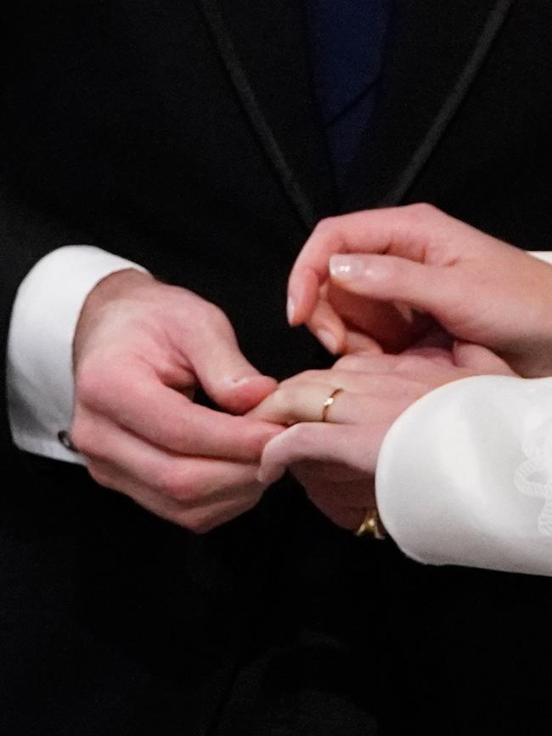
Looking at this photo, what's the depth of the white dress shirt cuff at (49, 344)?
59.7 centimeters
